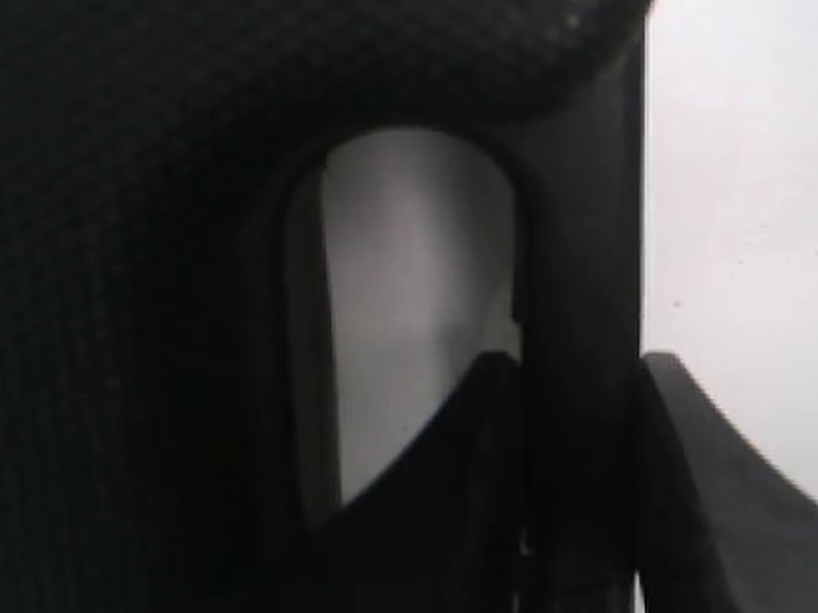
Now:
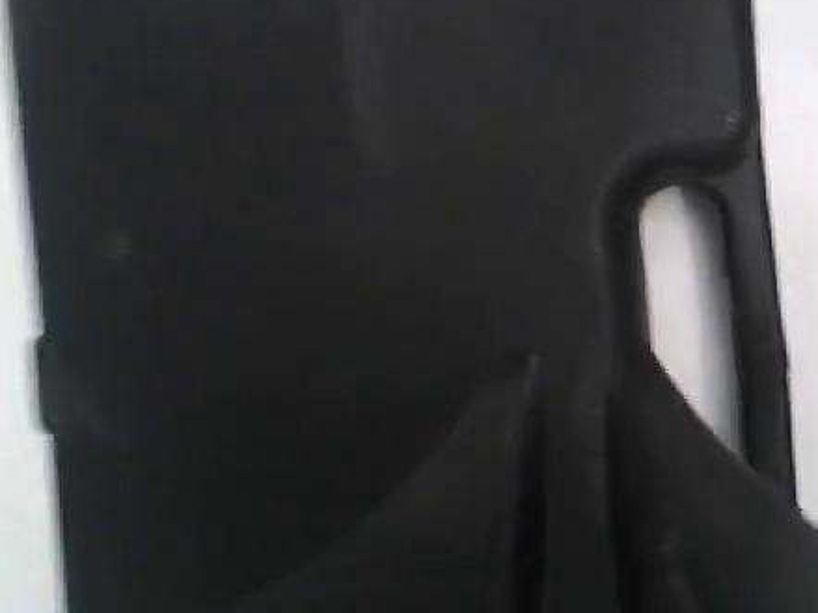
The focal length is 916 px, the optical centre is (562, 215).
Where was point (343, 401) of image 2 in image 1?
out of view
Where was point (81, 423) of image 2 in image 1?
out of view
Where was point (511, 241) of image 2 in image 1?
out of view
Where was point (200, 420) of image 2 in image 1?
out of view
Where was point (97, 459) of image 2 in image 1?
out of view
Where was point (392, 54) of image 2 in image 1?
out of view
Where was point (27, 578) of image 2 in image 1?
out of view
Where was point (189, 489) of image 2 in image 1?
out of view
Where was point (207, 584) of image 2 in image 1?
on the gripper
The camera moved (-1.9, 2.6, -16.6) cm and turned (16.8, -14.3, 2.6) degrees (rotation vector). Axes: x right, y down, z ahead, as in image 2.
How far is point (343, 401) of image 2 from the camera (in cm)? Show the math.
In image 1: out of view, so can't triangulate
Estimated depth: about 25.3 cm
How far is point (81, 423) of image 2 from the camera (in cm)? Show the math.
In image 1: out of view, so can't triangulate
Estimated depth: about 26.0 cm
